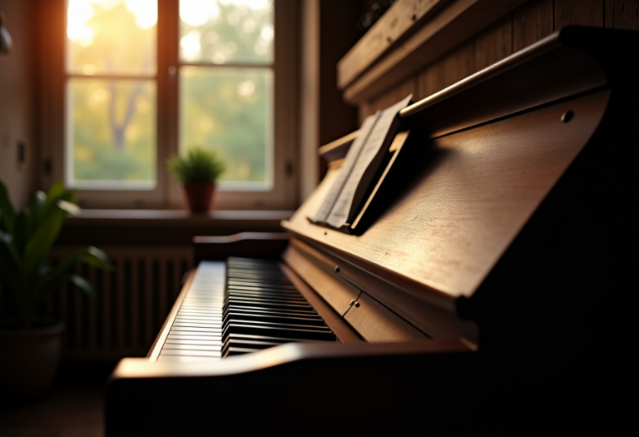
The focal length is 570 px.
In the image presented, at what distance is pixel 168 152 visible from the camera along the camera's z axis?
3322mm

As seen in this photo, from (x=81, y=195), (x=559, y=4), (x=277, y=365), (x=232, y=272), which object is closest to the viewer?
(x=277, y=365)

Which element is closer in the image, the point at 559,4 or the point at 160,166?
the point at 559,4

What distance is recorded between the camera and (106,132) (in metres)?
3.32

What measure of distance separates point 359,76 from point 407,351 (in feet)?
5.94

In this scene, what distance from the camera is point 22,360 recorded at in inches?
97.6

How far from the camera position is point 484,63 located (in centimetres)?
145

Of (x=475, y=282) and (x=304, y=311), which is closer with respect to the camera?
(x=475, y=282)

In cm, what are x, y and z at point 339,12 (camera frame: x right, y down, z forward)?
(10, -103, 286)

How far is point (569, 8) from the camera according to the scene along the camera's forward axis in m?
1.07

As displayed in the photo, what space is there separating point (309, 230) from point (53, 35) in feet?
7.96

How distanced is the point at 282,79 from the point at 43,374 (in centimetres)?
201

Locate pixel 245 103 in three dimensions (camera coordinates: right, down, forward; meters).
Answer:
(-0.44, -0.69, 3.42)

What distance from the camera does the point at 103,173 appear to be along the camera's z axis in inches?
131

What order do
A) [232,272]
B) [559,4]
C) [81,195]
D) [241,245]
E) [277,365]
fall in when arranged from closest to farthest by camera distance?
[277,365] < [559,4] < [232,272] < [241,245] < [81,195]

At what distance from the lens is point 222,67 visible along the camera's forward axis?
11.0 feet

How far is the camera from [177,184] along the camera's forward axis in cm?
334

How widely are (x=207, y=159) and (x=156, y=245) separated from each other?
53cm

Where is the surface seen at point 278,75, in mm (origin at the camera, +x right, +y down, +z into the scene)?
(-244, -848, 3389)

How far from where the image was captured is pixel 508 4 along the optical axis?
1.25m

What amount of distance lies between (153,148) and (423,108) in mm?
2537

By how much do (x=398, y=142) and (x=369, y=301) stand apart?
0.44 metres

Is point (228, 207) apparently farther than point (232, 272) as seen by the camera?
Yes
